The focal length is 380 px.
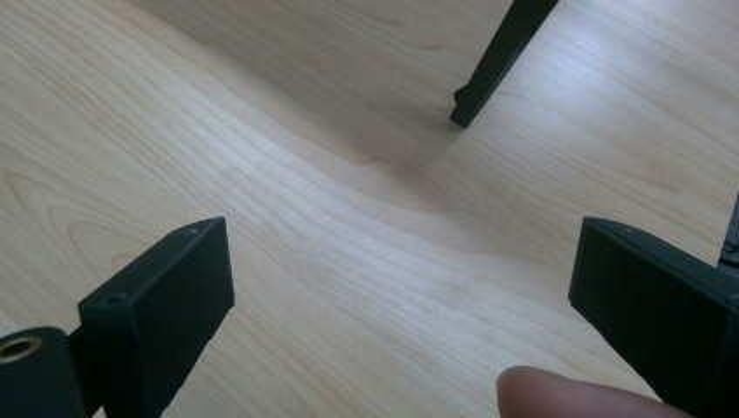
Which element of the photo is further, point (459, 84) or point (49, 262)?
point (459, 84)

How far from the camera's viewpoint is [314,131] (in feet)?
0.697

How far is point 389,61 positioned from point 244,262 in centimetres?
14.8

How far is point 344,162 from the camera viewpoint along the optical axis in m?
0.208

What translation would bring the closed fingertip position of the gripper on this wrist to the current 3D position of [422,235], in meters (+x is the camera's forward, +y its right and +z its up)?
(0.085, 0.019, -0.008)

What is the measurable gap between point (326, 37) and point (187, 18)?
0.280 feet

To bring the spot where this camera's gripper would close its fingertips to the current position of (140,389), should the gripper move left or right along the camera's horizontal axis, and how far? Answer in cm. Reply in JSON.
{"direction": "left", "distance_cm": 4.7}

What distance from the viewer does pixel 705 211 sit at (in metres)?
0.223

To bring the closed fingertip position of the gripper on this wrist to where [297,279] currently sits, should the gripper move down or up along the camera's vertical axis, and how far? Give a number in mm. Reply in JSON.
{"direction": "down", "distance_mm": 27}

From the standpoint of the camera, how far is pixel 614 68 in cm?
25.5

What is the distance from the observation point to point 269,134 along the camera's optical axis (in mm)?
208

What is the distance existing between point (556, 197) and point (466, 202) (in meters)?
0.054

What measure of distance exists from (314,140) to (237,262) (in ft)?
0.253

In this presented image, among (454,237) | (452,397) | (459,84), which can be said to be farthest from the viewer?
(459,84)

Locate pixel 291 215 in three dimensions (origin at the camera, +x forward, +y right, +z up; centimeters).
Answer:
(19.4, -3.9, -0.3)

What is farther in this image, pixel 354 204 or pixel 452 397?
pixel 354 204

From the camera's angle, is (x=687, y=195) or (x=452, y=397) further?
(x=687, y=195)

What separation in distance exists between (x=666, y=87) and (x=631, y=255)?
246 mm

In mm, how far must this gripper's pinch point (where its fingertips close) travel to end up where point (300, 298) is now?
87

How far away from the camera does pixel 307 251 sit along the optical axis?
0.188m

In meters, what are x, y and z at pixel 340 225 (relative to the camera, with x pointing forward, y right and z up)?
(0.195, -0.014, -0.008)

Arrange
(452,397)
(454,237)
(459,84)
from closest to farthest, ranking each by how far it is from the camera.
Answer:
(452,397), (454,237), (459,84)

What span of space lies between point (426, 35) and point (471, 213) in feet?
0.406

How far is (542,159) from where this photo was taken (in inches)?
8.78

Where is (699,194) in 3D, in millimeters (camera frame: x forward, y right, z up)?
(227, 199, 9)

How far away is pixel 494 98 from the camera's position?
23.4 centimetres

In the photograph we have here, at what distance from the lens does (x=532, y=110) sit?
0.235 meters
